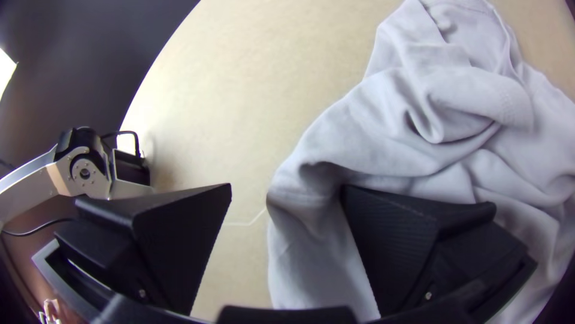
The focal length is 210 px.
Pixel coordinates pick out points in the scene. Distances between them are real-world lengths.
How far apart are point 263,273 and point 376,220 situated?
94 millimetres

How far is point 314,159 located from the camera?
10.2cm

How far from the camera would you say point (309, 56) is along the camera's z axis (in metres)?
0.155

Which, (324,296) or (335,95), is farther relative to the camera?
(335,95)

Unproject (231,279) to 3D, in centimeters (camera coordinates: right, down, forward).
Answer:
(-4.4, 11.4, 13.1)

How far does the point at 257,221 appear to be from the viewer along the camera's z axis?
0.445 ft

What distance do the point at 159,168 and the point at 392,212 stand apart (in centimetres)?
25.3

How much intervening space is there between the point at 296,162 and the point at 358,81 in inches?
2.75

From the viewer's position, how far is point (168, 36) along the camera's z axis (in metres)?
1.074

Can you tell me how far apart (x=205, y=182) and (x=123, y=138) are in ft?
1.098

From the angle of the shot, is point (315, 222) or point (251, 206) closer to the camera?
point (315, 222)

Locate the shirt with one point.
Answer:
[419,120]

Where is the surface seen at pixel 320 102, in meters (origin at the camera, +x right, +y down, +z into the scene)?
(0.023, -0.023, 0.138)

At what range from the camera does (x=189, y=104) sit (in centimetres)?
22.2

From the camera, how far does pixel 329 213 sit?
10.4 cm

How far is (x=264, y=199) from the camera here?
13.8 cm

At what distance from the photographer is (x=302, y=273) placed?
98mm

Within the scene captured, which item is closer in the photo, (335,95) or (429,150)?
(429,150)
